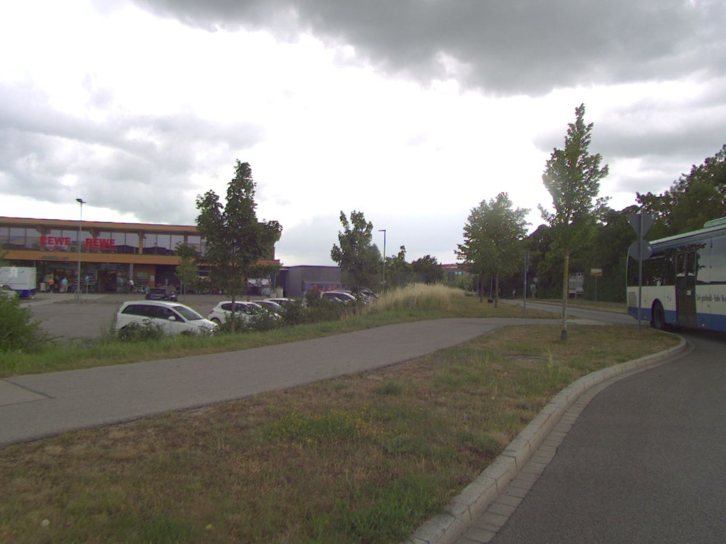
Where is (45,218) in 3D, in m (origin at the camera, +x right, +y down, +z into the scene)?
(-37.01, -5.95, 61.08)

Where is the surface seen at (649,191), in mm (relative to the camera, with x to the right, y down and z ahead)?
(31669, -8675, 62268)

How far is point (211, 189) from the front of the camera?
16601mm

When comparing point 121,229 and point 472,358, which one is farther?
point 121,229

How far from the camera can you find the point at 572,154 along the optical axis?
1266 centimetres

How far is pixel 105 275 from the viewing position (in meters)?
68.8

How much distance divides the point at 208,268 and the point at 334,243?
1653cm

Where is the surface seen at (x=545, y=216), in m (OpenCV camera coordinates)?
(4.27, -1.25, 13.01)

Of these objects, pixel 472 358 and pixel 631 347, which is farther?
pixel 631 347

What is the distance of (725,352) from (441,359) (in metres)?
6.79

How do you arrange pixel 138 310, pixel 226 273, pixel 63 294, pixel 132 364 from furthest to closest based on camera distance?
1. pixel 63 294
2. pixel 138 310
3. pixel 226 273
4. pixel 132 364

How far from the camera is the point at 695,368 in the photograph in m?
9.45

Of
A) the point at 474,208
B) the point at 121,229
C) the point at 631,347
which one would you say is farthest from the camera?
the point at 121,229

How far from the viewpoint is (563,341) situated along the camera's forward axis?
493 inches

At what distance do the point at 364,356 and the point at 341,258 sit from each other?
911 inches

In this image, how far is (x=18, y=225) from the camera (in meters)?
62.6

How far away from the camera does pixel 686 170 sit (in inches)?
2176

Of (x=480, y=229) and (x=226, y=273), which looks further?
(x=480, y=229)

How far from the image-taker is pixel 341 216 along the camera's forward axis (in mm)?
32403

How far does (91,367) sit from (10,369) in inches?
40.0

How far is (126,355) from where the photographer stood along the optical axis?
28.8 ft

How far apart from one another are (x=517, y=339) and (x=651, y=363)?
3.02m

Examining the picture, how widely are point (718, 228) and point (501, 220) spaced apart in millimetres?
14068
